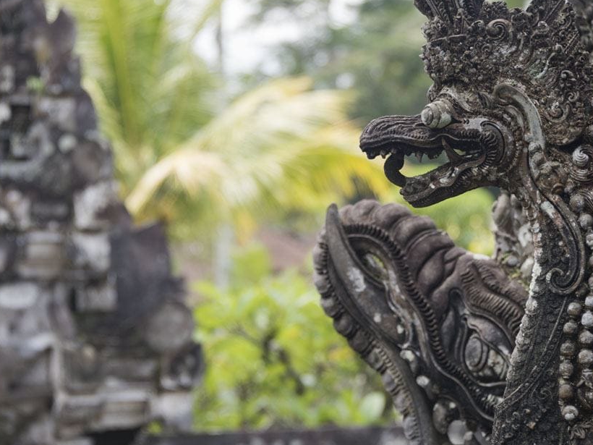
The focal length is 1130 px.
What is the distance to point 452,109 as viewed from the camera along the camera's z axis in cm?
305

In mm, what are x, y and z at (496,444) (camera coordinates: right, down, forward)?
(532, 591, 3014)

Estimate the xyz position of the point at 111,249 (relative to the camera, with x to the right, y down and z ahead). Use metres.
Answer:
(-1.13, 0.16, 6.91)

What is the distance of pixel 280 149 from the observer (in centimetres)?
1511

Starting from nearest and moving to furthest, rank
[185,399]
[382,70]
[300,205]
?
[185,399]
[300,205]
[382,70]

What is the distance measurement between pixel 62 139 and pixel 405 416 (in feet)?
11.4

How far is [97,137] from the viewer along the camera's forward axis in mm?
6536

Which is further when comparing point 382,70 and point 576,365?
point 382,70

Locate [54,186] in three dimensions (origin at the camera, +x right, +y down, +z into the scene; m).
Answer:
(-1.36, -0.20, 6.38)

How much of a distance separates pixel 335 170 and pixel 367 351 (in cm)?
1121

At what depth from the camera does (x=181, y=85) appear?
647 inches

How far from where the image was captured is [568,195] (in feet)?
9.86

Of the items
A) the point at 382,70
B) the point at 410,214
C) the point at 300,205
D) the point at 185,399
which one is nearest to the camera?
the point at 410,214

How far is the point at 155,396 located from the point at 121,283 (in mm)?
967

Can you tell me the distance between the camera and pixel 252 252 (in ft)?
69.5

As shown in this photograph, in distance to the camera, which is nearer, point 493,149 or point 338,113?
point 493,149

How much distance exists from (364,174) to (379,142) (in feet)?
38.8

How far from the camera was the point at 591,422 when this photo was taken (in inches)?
114

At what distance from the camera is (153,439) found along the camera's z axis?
285 inches

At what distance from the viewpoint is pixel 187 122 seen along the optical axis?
16760 millimetres

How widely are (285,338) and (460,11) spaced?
6.39 meters

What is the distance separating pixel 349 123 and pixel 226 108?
192cm

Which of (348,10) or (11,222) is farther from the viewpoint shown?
(348,10)
